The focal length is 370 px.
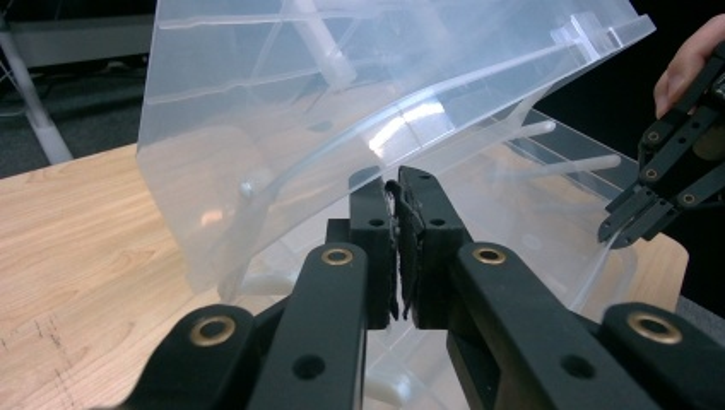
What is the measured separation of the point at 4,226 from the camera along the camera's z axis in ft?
1.146

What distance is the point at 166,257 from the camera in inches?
14.03

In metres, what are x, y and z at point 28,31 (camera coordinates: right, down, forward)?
(-1.138, -0.592, 1.258)

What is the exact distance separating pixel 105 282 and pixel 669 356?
1.270ft

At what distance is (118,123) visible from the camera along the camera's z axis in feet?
5.152

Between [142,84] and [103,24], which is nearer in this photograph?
[103,24]

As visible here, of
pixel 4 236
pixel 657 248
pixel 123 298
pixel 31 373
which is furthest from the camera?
pixel 657 248

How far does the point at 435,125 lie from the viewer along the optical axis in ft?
0.357

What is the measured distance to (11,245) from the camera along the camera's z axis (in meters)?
0.337

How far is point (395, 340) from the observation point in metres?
0.322

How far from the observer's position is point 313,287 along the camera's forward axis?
0.068 meters

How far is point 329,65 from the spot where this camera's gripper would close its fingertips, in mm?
55

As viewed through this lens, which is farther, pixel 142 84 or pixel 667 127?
pixel 142 84

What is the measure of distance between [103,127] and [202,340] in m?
1.844

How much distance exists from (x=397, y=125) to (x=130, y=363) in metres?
0.295

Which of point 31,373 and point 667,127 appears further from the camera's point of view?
point 31,373

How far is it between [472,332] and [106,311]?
33.8 cm

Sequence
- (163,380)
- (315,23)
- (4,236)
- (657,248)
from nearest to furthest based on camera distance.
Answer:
(163,380)
(315,23)
(4,236)
(657,248)

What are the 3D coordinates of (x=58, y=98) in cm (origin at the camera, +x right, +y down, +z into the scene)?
(-133.9, -47.3, 162.4)

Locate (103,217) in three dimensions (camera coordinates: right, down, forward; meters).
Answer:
(-0.266, 0.013, 0.378)

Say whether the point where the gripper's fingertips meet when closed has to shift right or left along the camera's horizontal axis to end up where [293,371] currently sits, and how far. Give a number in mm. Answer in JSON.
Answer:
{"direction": "left", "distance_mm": 19}

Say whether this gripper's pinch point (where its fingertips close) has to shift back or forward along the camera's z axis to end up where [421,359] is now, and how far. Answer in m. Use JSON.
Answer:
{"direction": "forward", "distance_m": 0.202}

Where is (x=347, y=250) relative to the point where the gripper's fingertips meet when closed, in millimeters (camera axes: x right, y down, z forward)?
(-13, 2, -35)

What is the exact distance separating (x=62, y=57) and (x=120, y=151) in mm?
1323

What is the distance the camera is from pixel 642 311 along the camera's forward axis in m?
0.061

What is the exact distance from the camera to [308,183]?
0.105m

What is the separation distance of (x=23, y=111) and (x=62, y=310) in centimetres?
171.6
